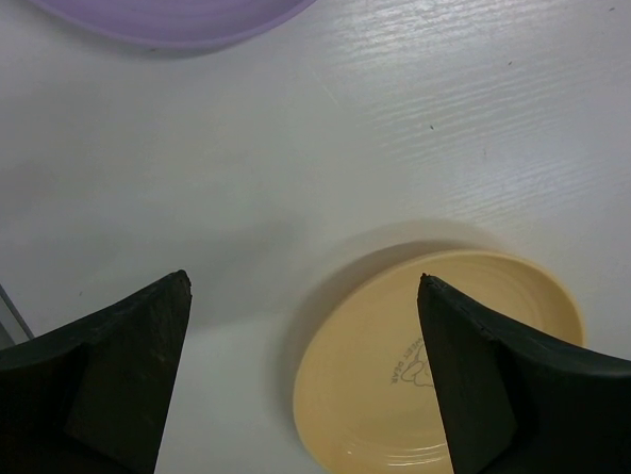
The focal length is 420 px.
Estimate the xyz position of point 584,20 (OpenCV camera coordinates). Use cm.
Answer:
(14.4, -11.6, 21.7)

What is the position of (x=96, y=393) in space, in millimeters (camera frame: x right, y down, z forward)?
(-45, 32, 87)

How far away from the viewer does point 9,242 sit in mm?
225

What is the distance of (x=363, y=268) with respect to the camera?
257mm

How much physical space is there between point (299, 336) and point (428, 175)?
12.9 centimetres

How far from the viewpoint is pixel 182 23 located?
188 mm

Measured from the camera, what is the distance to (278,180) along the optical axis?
23.0 cm

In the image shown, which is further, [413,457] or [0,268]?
[413,457]

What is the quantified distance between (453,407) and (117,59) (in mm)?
205

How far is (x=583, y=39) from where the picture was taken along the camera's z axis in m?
0.22

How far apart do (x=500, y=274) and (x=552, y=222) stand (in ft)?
0.16

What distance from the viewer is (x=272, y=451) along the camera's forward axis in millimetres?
305

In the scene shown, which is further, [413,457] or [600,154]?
[413,457]

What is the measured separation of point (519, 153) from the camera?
0.789 feet

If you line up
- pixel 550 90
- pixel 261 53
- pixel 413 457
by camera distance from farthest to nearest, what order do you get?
1. pixel 413 457
2. pixel 550 90
3. pixel 261 53

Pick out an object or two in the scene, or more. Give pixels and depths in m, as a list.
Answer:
- orange-yellow plate (391, 377): 0.290 m
- loose lilac plate (163, 3): 0.188 m

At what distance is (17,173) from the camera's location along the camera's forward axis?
0.699 feet

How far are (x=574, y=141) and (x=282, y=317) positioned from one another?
8.11 inches
